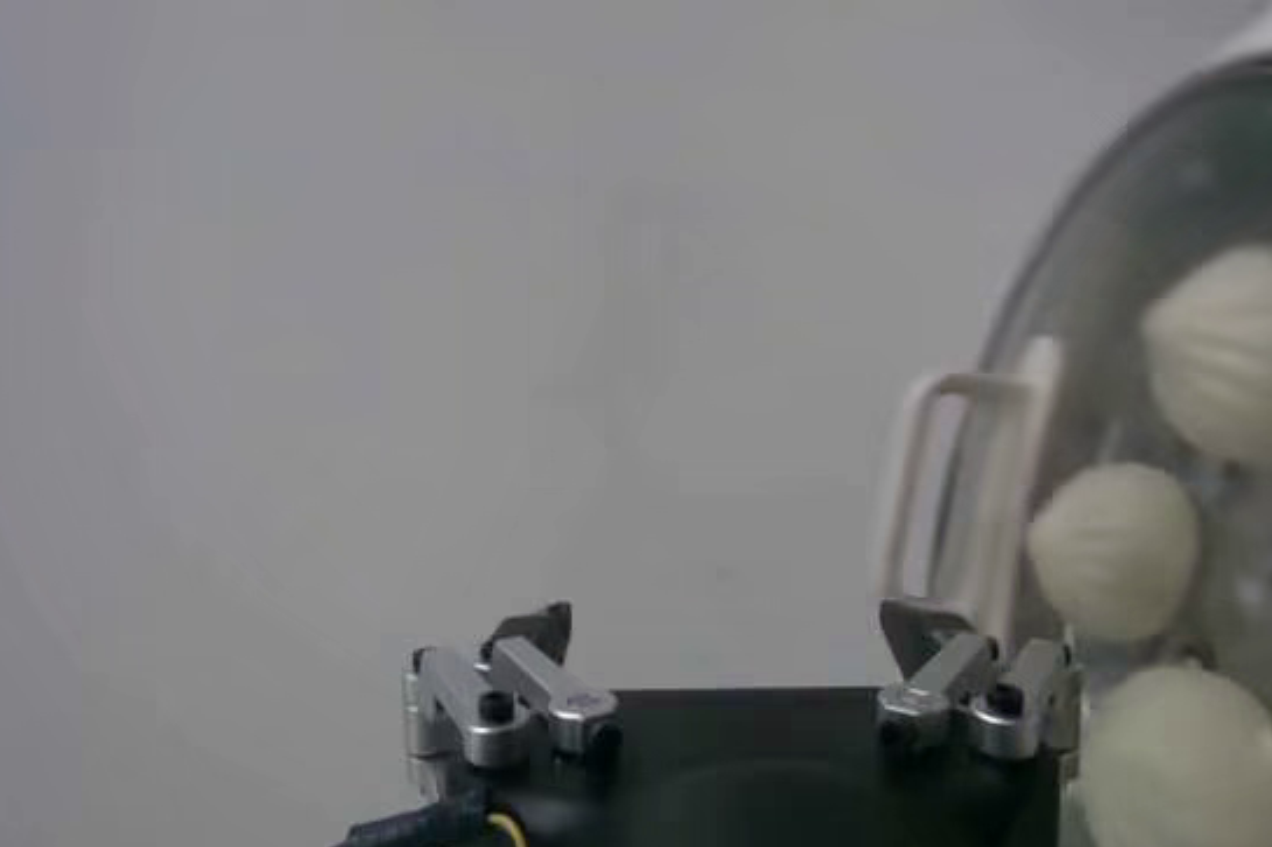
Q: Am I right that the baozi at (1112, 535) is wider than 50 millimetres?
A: yes
